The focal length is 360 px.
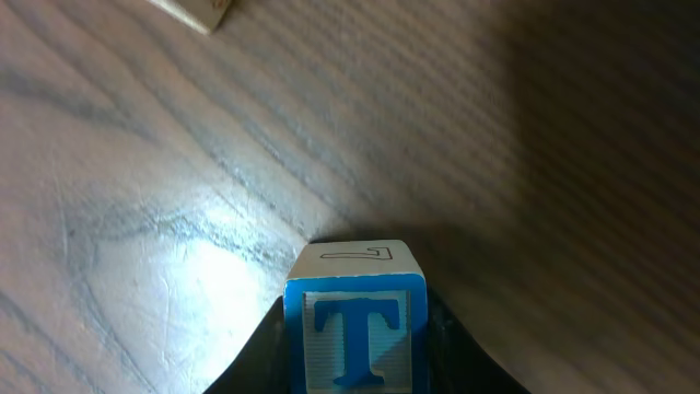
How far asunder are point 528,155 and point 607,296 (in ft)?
0.153

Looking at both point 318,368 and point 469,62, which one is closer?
point 318,368

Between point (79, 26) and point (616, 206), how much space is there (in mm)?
163

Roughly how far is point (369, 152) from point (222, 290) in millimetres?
61

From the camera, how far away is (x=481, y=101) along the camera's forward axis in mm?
98

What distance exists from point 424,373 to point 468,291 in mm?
34

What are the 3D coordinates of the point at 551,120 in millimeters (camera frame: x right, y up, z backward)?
(57, 21, -97)

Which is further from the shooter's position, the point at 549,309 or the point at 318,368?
the point at 549,309

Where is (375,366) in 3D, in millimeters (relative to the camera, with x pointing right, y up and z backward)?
(6, -37, -77)

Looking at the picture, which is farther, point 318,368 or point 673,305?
point 673,305

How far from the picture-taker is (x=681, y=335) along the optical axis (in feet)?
0.330

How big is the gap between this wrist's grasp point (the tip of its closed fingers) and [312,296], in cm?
2.3

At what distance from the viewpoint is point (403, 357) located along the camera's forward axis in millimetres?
78

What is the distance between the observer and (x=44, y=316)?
0.375 feet

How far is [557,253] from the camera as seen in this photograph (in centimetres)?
10.1

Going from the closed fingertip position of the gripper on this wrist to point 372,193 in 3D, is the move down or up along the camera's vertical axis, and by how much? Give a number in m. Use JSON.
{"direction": "up", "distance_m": 0.035}

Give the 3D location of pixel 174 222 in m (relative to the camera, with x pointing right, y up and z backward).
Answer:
(-0.053, -0.008, -0.108)

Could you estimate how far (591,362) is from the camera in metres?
0.103

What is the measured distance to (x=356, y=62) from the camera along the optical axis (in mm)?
99

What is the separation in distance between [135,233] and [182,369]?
4.6 cm

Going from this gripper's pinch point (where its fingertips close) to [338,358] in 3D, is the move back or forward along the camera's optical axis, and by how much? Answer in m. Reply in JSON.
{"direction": "back", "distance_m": 0.018}

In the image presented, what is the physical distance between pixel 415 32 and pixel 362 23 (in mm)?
15

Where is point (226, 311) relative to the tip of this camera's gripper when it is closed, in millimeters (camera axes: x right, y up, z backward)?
(-37, -1, -15)

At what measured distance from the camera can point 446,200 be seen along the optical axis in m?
0.102

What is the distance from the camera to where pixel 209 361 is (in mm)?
112
